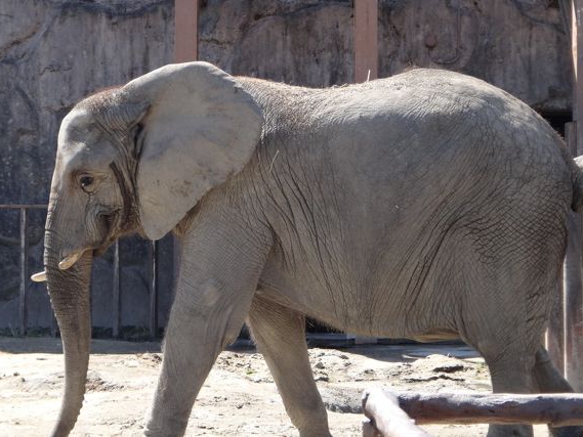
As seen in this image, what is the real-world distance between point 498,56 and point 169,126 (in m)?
13.1

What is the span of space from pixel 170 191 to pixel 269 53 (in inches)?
514

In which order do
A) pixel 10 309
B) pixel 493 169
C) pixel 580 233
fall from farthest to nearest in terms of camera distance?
pixel 10 309 > pixel 580 233 > pixel 493 169

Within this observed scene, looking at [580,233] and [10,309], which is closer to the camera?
[580,233]

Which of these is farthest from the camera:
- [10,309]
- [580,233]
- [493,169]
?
[10,309]

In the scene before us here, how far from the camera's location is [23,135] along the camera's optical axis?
2292 centimetres

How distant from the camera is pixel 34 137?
2291 cm

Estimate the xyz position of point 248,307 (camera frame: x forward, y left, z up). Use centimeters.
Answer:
(976, 19, -39)

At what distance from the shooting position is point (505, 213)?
30.4ft

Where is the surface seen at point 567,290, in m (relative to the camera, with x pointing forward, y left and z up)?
(12.45, -1.55, -0.40)

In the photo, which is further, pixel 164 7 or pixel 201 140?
pixel 164 7

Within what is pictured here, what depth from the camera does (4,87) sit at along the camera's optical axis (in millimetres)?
23078

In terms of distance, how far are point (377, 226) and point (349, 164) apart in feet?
1.02

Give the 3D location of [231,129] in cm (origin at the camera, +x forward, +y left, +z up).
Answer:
(1015, 28, 41)

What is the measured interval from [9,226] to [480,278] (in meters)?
13.9

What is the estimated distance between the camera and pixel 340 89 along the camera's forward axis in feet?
34.0

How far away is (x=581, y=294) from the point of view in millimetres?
12313

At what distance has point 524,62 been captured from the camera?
75.2 feet

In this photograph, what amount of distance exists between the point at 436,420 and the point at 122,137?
18.1 ft

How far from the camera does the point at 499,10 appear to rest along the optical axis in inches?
910

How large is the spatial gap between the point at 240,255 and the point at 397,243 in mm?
695

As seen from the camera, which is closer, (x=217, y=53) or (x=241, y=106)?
(x=241, y=106)

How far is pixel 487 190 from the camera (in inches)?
368
